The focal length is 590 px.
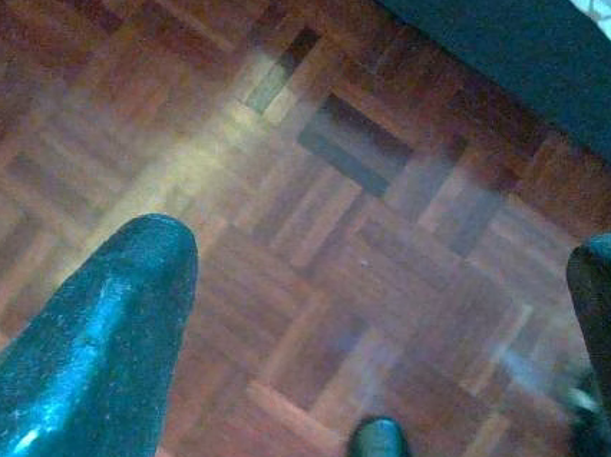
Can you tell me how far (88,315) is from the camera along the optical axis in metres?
0.068

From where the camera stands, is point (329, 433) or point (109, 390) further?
point (329, 433)

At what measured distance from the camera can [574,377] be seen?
26.71 inches

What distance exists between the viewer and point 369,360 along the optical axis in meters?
0.674

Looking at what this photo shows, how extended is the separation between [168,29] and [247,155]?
18.8cm

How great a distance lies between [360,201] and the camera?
2.295ft

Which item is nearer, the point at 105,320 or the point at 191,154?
the point at 105,320

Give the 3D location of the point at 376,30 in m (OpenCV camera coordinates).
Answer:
(0.091, -0.250, 0.722)

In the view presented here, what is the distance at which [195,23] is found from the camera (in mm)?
721

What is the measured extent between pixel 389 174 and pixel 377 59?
14.8 cm

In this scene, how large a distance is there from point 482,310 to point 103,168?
0.488 meters

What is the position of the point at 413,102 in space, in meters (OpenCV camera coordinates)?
(0.138, -0.157, 0.713)

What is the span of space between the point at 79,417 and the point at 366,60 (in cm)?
70.4

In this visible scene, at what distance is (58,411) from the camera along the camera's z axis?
0.057 m

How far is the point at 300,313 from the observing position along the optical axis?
0.680 meters

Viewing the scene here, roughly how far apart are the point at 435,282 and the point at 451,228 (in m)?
0.070

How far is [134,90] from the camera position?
71.0 centimetres

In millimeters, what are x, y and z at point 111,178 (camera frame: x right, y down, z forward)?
(-229, -59, 699)

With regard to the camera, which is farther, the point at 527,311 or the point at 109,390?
the point at 527,311

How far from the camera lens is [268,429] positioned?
663 mm

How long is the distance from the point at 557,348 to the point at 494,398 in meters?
0.101
